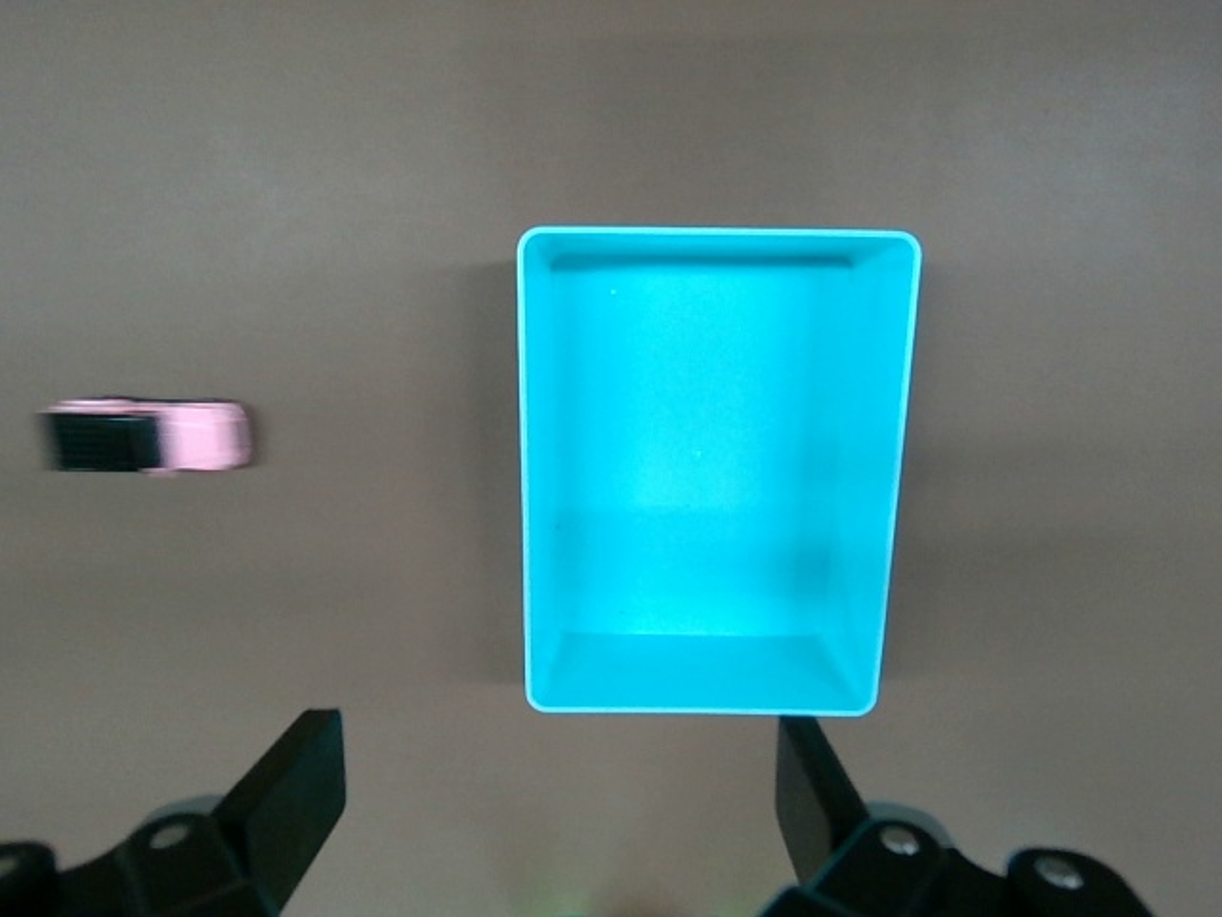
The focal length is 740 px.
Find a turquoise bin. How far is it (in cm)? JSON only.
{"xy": [715, 373], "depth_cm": 53.3}
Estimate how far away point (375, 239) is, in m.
0.521
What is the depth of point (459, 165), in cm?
50.9
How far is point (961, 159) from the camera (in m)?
0.502
